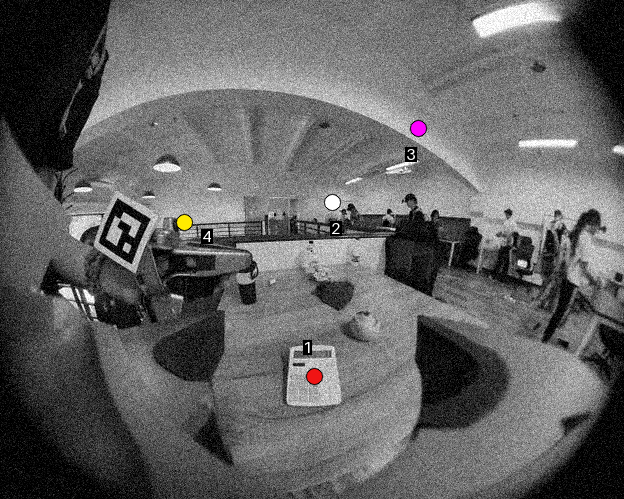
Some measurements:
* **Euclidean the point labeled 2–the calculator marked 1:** 20.4 feet
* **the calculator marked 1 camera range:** 0.9 feet
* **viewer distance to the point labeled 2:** 19.8 feet
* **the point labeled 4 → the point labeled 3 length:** 23.6 feet
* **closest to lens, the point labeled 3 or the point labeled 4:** the point labeled 3
